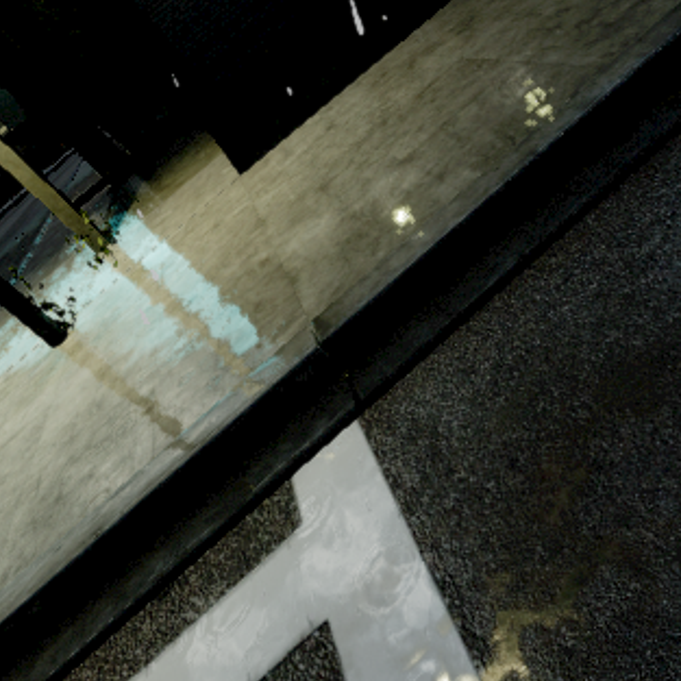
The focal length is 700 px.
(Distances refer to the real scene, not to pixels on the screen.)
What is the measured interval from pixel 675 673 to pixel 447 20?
24.6ft

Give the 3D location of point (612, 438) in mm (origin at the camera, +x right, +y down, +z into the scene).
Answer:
(1022, 355, 2594)

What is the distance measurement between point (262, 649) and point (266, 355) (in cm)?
177

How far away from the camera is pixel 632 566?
2.24m

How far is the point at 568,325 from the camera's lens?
3166 mm

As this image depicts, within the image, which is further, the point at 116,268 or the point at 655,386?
the point at 116,268

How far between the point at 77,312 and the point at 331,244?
511 centimetres

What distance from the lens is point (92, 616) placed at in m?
4.13

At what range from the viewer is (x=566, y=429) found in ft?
9.10

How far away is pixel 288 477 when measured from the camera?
12.7ft

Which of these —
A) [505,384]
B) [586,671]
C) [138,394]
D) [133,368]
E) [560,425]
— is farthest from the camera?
[133,368]

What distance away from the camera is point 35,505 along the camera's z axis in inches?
207

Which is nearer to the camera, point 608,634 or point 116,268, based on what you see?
point 608,634

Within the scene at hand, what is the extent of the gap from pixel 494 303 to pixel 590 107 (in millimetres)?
1348

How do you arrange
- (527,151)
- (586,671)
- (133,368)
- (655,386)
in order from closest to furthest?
(586,671)
(655,386)
(527,151)
(133,368)

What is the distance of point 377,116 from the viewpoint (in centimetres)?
674

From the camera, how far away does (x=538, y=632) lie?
2328mm

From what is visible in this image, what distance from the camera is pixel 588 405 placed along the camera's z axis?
9.10 feet

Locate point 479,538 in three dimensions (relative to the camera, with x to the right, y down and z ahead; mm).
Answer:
(538, 725, 2734)

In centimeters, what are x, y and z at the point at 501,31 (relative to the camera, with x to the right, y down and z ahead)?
(152, -292, 609)

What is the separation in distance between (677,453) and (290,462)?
2.06m

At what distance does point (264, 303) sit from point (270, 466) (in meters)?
1.52
